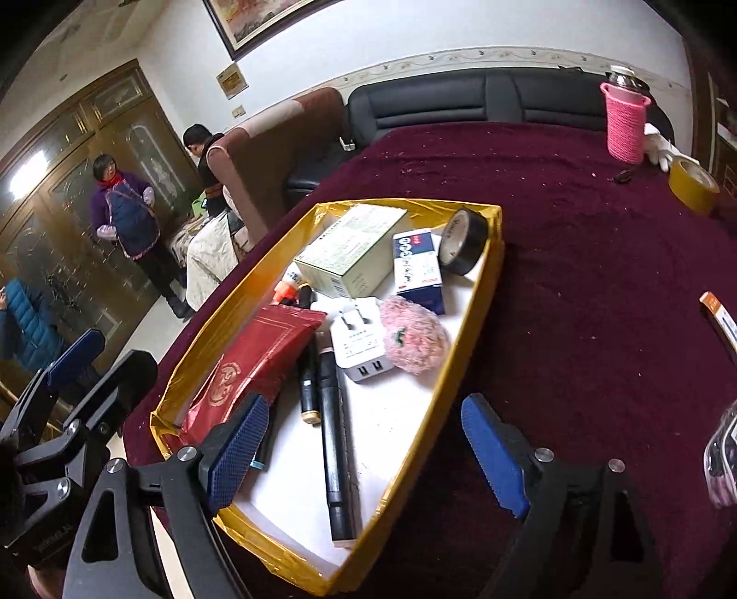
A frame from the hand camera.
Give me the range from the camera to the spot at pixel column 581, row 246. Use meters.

approximately 0.214 m

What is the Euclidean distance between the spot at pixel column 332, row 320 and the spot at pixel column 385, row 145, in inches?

approximately 20.2 in

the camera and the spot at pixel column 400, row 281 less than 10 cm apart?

no

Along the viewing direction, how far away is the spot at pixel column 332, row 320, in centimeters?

approximately 22.1 cm

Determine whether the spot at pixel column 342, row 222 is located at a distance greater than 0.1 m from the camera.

yes

